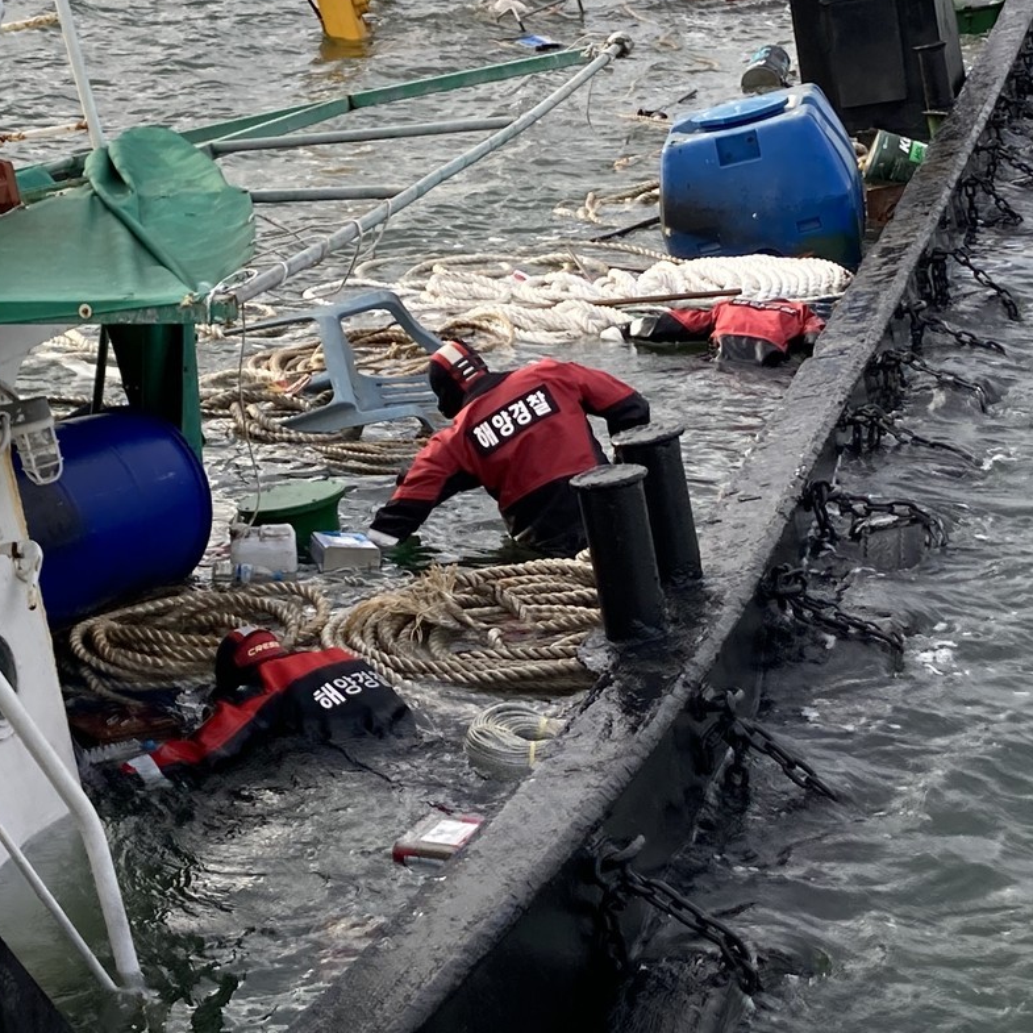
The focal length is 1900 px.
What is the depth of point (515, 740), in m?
6.199
